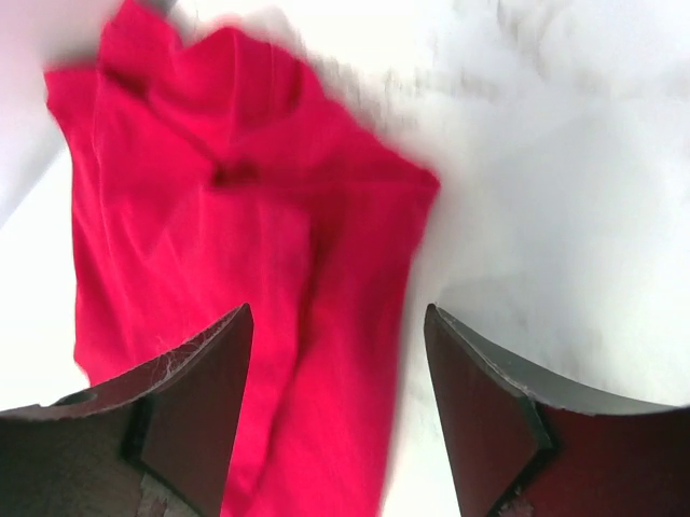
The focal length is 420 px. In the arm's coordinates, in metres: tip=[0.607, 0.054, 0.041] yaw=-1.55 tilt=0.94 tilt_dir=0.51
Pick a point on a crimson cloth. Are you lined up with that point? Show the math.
Crimson cloth: at (231, 189)
Going straight down, the gripper lands at: (358, 311)
Offset right in the image ≈ -0.056 m
Offset up in the image ≈ 0.049 m
Image right, in the arm's axes = (cos(yaw), sin(yaw)) = (cos(-1.55), sin(-1.55)) = (0.021, -1.000)
Image up, in the arm's axes = (-sin(yaw), cos(yaw)) = (1.000, 0.021)
Move = offset right × image right + offset up × image up = -0.056 × (0.021, -1.000) + 0.049 × (1.000, 0.021) = (0.048, 0.057) m
Goal = tip + move = (0.607, 0.054) + (0.048, 0.057) = (0.655, 0.111) m
Distance to move = √(0.048² + 0.057²) = 0.075 m
Lined up (within 0.02 m)? 0.075 ≥ 0.02, so no
